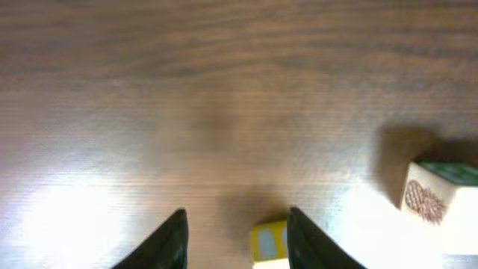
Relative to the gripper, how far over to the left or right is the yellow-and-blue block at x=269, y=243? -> Right 1.7 centimetres
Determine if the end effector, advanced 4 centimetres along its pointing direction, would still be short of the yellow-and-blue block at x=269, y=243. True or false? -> False
